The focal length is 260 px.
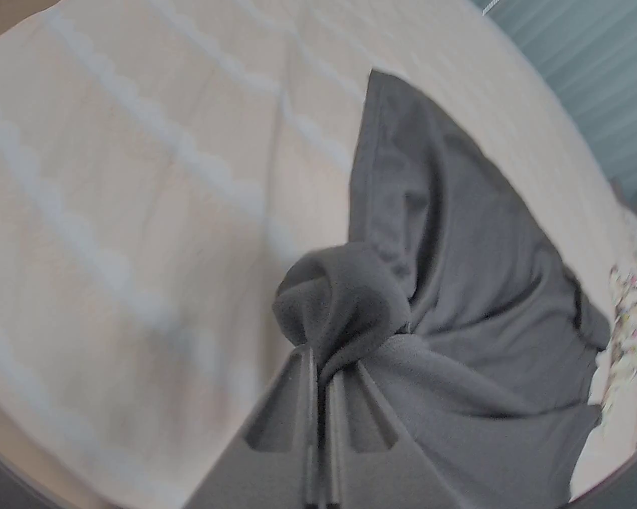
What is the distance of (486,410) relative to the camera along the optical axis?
168 millimetres

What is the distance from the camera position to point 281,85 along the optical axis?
0.546 feet

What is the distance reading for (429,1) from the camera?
384mm

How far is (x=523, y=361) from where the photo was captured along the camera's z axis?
200mm

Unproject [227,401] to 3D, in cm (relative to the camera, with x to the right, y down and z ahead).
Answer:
(-4.4, 7.2, 11.6)

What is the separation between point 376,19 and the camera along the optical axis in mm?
257

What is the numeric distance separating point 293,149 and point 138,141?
0.095 m

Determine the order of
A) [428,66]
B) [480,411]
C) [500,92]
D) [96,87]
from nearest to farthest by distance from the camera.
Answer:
[96,87] → [480,411] → [428,66] → [500,92]

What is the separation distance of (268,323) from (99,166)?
124 mm

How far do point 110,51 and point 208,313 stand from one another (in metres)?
0.189

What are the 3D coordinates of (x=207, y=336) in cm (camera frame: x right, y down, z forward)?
(-5.3, 4.0, 11.8)

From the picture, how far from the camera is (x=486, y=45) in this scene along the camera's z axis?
1.457ft

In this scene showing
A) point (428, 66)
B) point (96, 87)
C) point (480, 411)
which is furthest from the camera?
point (428, 66)

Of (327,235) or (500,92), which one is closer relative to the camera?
(327,235)

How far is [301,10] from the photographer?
0.656ft

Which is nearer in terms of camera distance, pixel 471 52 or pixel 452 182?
pixel 452 182

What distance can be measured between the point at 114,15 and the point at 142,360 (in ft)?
0.798

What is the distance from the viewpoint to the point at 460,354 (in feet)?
0.549

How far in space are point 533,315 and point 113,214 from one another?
346 millimetres

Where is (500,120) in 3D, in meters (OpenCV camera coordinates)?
(0.286, -0.200, 0.318)

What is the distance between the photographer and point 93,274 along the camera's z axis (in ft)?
0.332

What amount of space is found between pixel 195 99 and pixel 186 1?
123 millimetres

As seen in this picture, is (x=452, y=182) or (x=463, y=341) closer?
(x=463, y=341)
